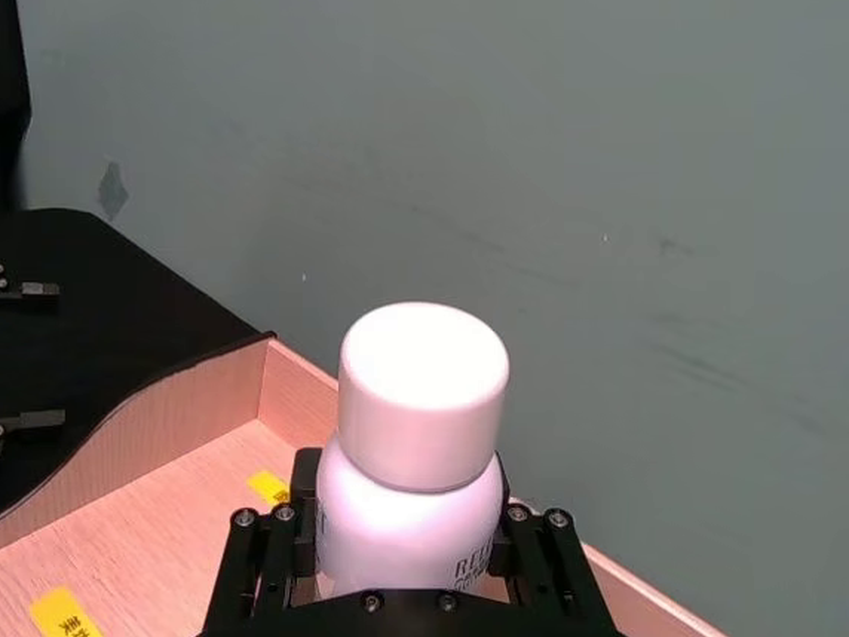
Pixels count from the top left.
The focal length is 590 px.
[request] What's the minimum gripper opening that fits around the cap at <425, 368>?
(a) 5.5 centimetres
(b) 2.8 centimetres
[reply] (b)
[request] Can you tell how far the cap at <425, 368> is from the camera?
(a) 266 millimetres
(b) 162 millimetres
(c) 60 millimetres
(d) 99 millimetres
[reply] (d)
